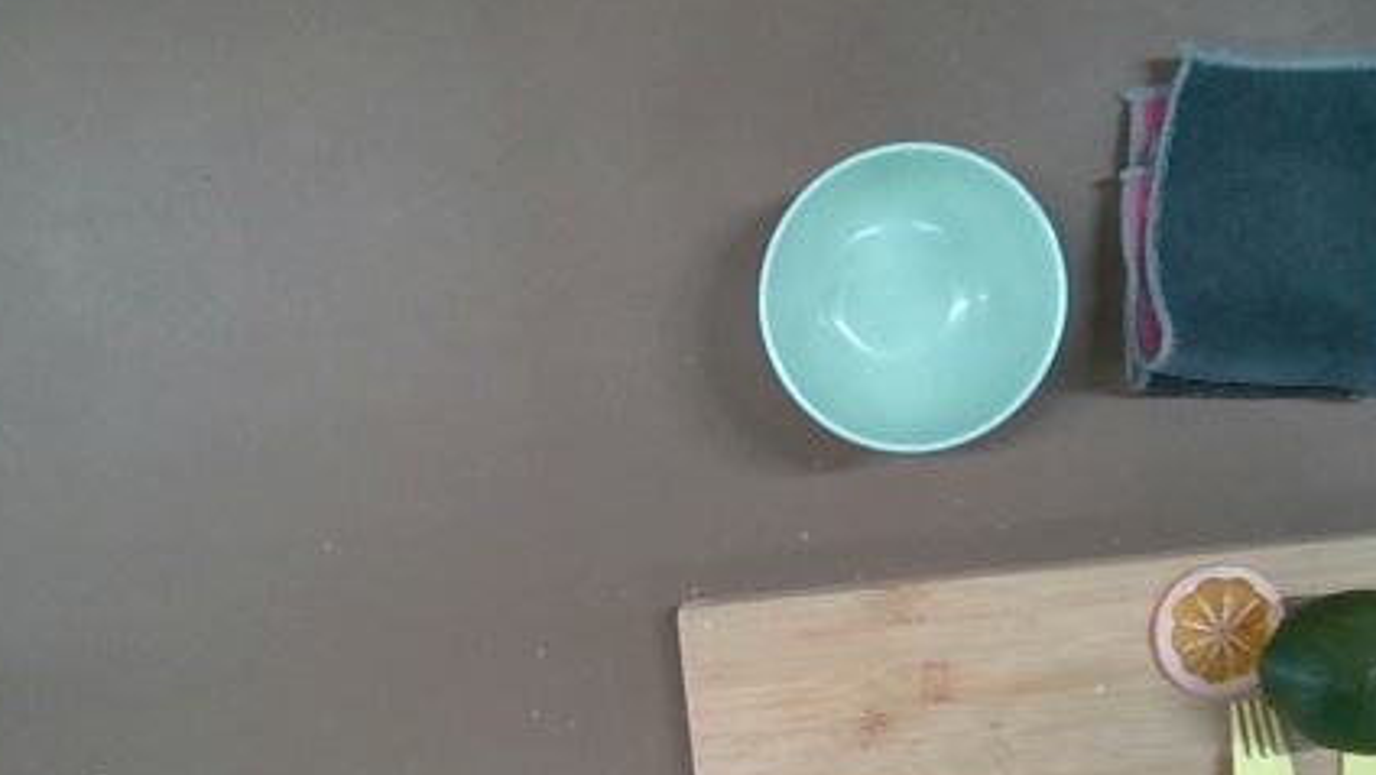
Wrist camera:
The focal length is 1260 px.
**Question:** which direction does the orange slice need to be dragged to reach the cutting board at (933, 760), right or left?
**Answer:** Left.

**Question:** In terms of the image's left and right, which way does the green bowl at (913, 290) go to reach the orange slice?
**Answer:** Right.

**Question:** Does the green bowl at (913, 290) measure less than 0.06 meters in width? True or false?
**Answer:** False.

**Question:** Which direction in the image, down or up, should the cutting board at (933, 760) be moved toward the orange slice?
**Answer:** Up.

